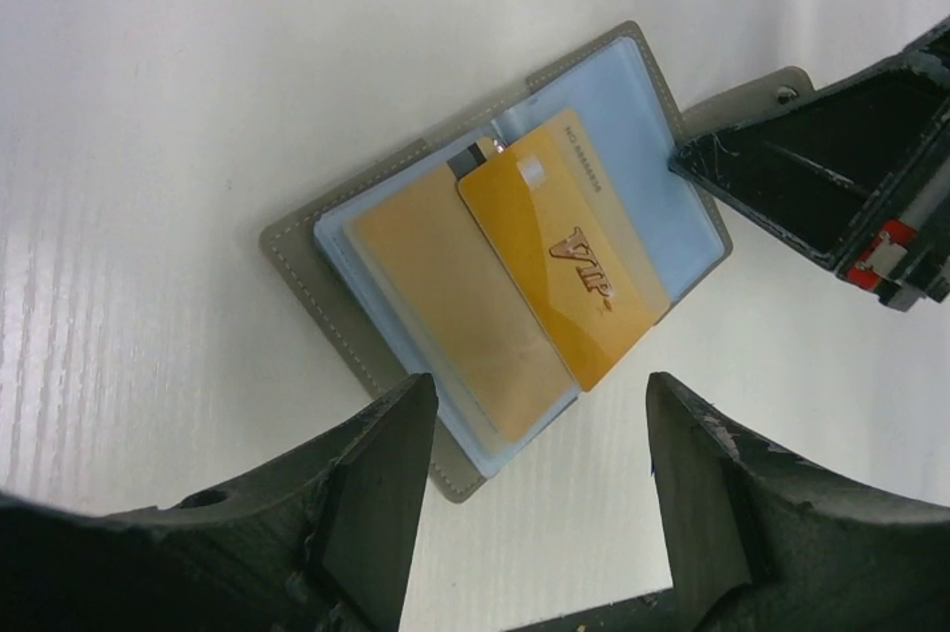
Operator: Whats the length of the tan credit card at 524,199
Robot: 8.3 cm
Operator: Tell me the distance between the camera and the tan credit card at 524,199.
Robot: 18.8 cm
